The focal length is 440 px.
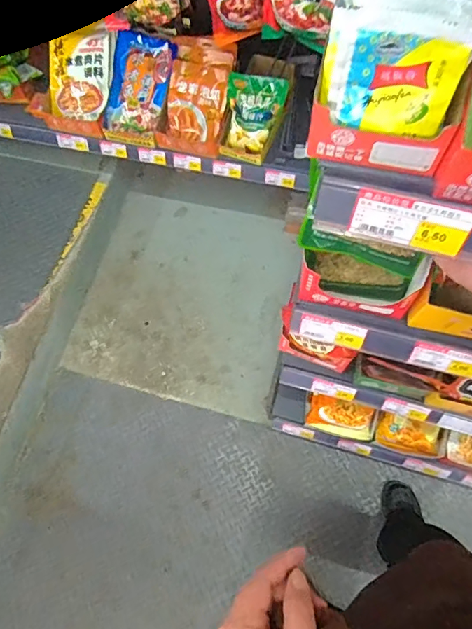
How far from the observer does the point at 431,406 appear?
804 mm

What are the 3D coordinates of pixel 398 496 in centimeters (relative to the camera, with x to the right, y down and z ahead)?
(45.0, 50.4, 123.5)

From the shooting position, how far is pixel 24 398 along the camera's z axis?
1.305m

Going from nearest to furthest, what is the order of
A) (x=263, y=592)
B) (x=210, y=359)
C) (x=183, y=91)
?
(x=263, y=592) → (x=183, y=91) → (x=210, y=359)

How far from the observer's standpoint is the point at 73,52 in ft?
4.109

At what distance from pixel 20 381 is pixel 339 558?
3.333 feet

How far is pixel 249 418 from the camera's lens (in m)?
1.324

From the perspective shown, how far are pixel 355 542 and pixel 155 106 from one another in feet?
4.324

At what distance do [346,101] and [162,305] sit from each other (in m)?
1.280

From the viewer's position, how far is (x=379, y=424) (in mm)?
1069

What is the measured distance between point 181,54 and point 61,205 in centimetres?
68.3

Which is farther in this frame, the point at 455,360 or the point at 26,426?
the point at 26,426

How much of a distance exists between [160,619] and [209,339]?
0.791 meters

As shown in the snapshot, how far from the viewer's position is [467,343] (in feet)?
1.669

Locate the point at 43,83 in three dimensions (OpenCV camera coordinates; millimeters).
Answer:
(-586, -703, 1356)

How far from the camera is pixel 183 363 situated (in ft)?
4.619

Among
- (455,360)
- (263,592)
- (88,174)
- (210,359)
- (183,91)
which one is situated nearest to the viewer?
(263,592)

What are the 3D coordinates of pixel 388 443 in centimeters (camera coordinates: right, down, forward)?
(36.9, 31.1, 107.8)

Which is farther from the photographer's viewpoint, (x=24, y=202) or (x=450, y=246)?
(x=24, y=202)

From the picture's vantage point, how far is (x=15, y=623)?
1.205 metres

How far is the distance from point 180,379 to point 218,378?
120 millimetres

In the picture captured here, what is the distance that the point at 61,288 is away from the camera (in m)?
1.368

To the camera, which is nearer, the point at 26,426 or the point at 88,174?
the point at 26,426
